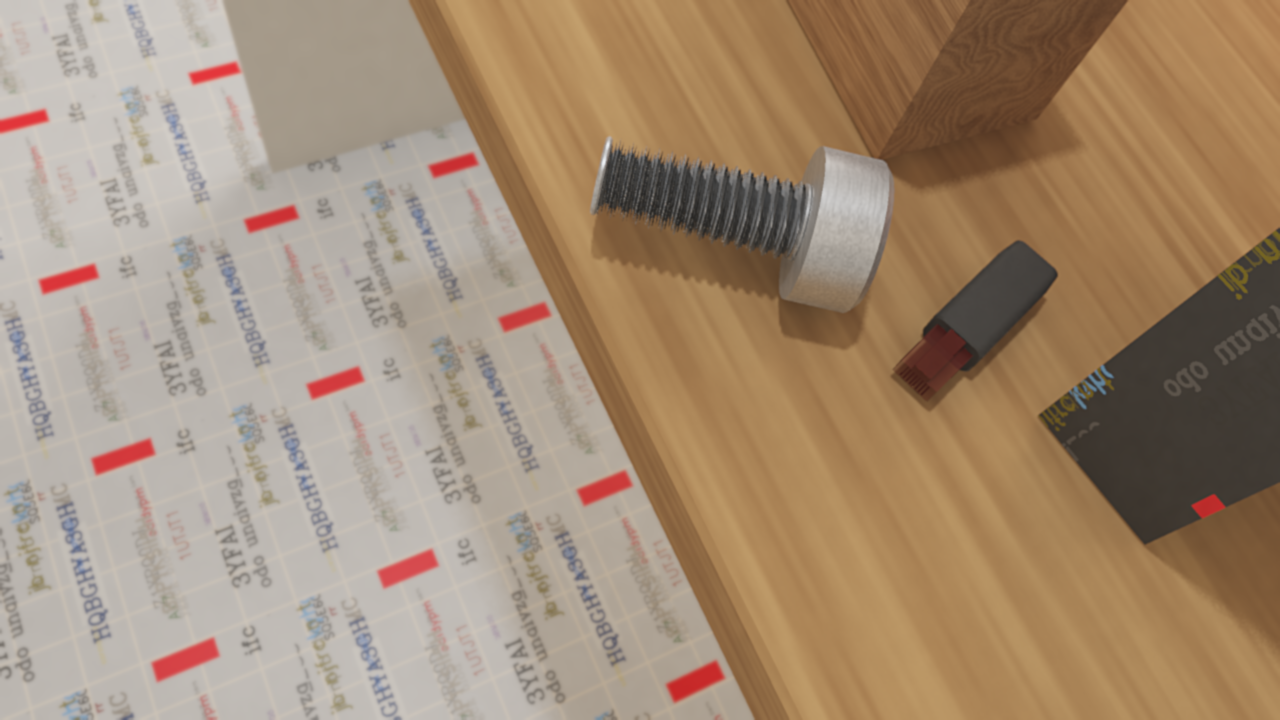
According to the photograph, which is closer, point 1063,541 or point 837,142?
point 1063,541

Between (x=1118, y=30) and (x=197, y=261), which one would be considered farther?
(x=197, y=261)

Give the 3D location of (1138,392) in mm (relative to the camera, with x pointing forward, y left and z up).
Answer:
(237, -110, -7)

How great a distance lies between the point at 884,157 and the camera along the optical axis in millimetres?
296

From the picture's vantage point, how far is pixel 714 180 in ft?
0.836

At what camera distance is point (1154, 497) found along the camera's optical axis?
24.8 centimetres

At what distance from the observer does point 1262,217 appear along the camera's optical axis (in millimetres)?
309

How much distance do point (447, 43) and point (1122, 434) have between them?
20.6cm

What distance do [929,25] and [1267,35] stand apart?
158 mm

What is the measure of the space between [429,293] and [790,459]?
966mm

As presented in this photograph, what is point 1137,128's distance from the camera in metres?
0.317

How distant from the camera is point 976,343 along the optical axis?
0.263 metres

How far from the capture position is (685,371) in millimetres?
262

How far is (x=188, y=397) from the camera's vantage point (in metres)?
1.091

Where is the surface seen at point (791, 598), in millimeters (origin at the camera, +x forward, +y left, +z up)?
(242, -34, -54)

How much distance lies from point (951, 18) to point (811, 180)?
4.8 centimetres

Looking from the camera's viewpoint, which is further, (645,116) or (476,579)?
(476,579)
